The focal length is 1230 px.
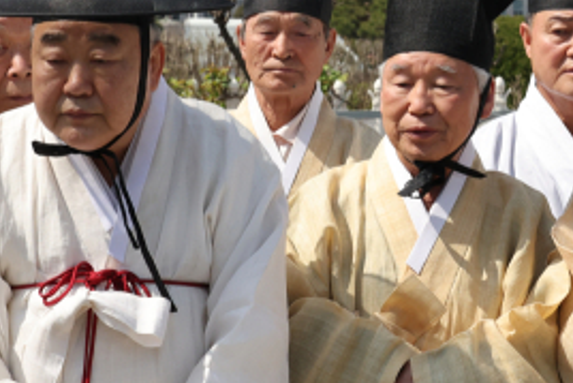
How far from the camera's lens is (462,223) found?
3.39 m

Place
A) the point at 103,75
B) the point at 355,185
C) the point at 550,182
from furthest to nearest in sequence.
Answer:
the point at 550,182
the point at 355,185
the point at 103,75

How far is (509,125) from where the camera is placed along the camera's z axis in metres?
4.51

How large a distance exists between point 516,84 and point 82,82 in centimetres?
1136

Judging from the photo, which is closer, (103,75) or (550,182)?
(103,75)

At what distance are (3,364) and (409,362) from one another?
1.00m

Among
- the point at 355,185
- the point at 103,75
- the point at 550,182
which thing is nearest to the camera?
the point at 103,75

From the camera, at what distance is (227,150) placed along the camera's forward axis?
3.14m

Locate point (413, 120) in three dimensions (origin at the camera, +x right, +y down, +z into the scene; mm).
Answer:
(346, -191, 3339)

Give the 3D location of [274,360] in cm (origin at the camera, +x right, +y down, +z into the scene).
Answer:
(-3, 41, 307)

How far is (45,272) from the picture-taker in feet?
10.0

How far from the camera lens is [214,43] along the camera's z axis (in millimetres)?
17323

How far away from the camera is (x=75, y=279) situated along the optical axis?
301 cm

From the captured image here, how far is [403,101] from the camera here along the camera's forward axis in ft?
11.2

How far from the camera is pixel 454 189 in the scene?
3.42 m

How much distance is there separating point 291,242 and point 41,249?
2.51 ft

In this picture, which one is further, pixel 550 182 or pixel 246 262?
pixel 550 182

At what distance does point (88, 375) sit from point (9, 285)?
298 mm

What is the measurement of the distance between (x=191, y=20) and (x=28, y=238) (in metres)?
26.5

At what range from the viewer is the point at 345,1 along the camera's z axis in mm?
26524

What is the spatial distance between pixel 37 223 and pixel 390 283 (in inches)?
37.0

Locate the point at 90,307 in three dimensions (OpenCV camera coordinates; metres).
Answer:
(-0.45, 0.27, 2.99)
